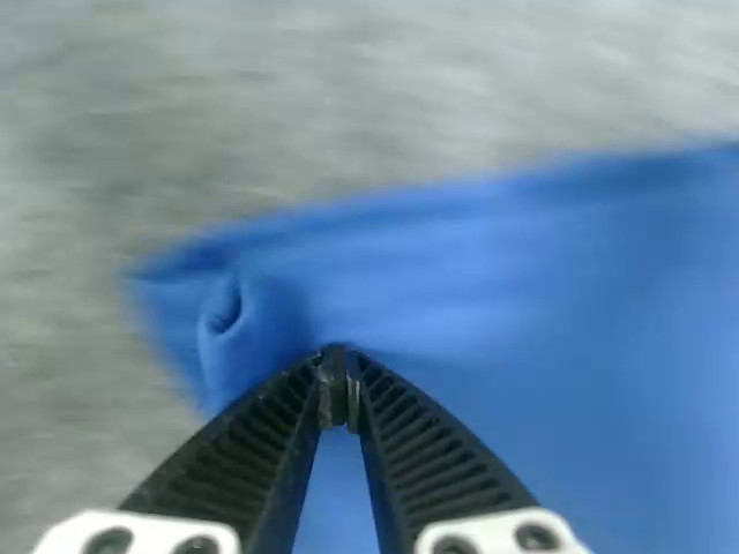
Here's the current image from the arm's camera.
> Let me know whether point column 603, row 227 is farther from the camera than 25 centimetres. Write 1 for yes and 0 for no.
0
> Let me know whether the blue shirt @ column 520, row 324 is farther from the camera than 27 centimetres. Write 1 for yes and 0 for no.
0
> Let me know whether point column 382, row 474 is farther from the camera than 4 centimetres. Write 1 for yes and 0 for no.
1
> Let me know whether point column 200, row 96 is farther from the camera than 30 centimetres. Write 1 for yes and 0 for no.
0
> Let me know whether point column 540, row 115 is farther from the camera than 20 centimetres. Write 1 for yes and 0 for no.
0
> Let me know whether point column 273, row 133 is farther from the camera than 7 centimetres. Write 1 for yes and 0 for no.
1
